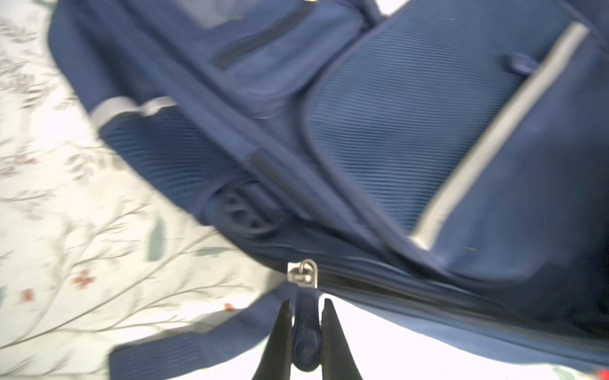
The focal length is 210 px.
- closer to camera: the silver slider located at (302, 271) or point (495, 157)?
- the silver slider located at (302, 271)
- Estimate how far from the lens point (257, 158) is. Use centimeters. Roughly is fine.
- around 12 centimeters
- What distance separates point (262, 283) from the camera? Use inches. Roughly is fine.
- around 6 inches
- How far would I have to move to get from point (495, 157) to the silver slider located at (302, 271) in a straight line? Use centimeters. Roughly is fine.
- around 13 centimeters
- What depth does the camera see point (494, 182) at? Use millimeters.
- around 119 millimeters
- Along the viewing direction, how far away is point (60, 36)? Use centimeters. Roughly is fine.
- around 13 centimeters
